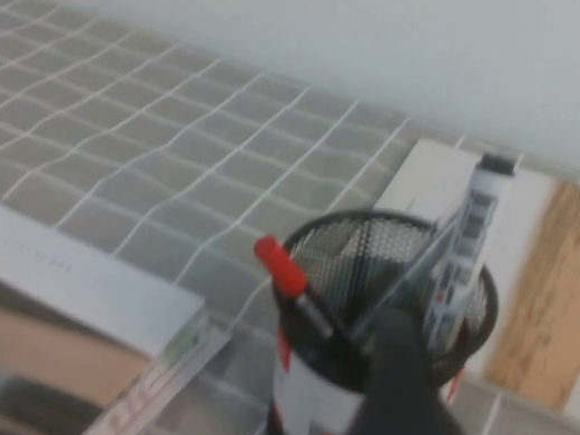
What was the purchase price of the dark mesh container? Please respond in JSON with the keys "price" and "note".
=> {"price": null, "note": "The price cannot be determined from the photograph."}
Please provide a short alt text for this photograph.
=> Mesh holder on a tiled surface
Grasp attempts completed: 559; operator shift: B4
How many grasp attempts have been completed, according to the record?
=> According to the record, 559 grasp attempts have been completed.
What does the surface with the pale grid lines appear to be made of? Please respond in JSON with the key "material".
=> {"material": "tile"}
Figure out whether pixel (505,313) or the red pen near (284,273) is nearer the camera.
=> The red pen near (284,273)
